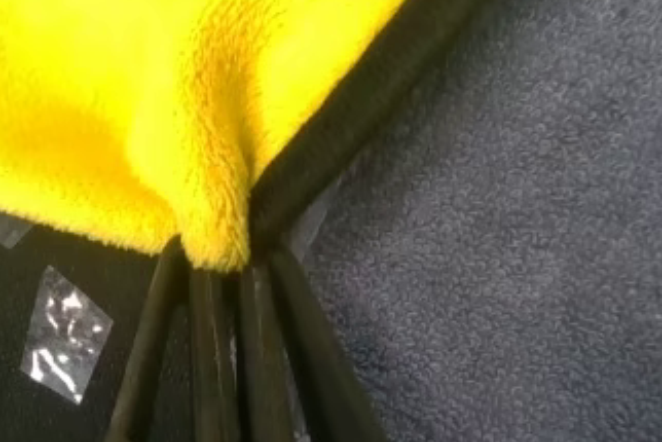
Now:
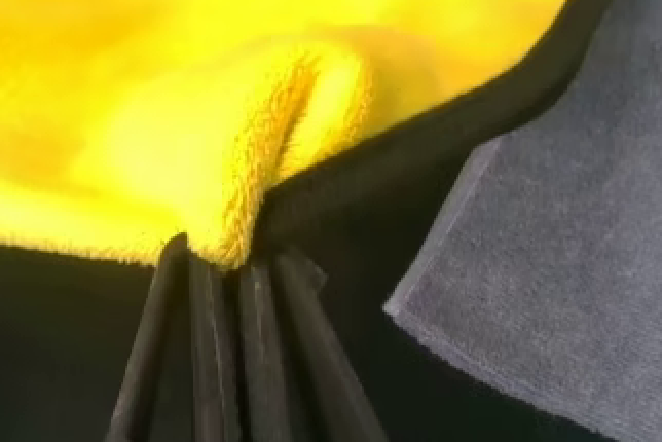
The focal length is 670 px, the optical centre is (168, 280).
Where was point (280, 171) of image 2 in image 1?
moved
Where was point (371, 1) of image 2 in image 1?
out of view
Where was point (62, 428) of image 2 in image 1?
out of view
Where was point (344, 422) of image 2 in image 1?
on the gripper
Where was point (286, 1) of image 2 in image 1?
out of view
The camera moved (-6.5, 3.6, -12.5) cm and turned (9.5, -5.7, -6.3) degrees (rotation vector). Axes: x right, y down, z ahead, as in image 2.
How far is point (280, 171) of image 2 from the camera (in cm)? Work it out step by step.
Match in image 1: it moved, so can't triangulate
Depth by eye ≈ 12.6 cm
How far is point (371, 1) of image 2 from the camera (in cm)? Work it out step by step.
Match in image 1: out of view, so can't triangulate
Depth by eye ≈ 22.7 cm
